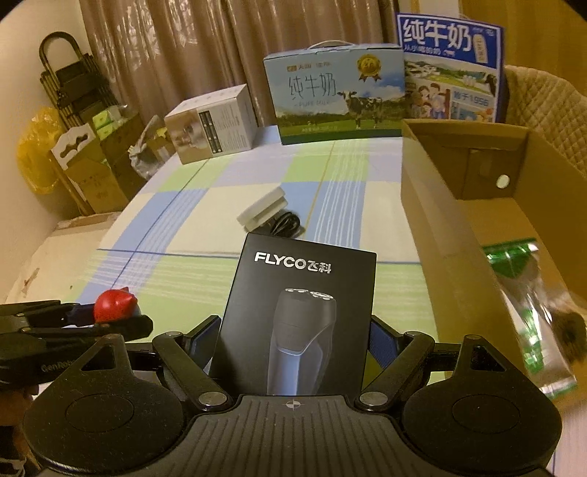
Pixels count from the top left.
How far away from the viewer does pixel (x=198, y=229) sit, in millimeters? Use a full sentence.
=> Pixel (x=198, y=229) sits 422 mm from the camera.
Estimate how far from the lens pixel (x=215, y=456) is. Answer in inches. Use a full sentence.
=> Pixel (x=215, y=456) appears at a camera distance of 1.5 in.
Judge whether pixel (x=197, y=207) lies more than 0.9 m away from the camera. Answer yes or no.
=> no
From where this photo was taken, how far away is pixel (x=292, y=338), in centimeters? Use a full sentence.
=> Pixel (x=292, y=338) sits 12.0 cm from the camera.
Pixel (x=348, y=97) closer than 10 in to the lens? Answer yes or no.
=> no
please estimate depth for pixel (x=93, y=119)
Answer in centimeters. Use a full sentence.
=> In camera coordinates, pixel (x=93, y=119) has a depth of 105.6 cm.
